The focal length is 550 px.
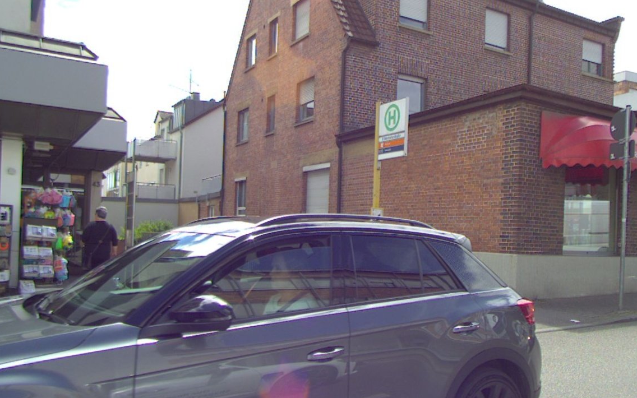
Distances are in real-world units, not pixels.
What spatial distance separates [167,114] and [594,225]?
27.4m

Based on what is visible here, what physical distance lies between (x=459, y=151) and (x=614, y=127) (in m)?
3.08

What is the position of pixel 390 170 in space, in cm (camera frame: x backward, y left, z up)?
(-1484, -192, 73)

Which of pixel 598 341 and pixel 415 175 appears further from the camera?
pixel 415 175

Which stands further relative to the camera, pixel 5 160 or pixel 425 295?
pixel 5 160

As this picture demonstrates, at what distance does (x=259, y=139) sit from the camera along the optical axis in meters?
22.5

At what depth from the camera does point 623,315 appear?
9.74m

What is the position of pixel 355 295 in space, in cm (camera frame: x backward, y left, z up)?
(-323, -22, -55)

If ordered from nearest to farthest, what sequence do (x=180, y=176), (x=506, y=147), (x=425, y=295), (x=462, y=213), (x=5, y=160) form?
(x=425, y=295) → (x=5, y=160) → (x=506, y=147) → (x=462, y=213) → (x=180, y=176)

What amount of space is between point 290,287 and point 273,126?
1733 cm

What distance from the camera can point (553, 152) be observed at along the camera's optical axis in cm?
1135

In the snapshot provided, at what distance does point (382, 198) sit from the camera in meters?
15.1

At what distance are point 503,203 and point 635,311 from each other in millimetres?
3042

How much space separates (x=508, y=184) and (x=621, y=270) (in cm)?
407

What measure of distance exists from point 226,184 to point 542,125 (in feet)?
53.8

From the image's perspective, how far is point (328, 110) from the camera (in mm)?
17730

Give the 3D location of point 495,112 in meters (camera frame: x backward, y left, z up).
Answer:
(-11.79, -3.73, 1.74)

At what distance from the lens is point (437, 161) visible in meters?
13.3

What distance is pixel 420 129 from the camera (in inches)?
544

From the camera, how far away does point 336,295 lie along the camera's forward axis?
3.37 m

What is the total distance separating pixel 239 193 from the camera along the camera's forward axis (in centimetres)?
2434

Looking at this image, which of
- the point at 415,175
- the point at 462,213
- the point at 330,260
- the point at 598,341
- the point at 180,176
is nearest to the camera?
the point at 330,260
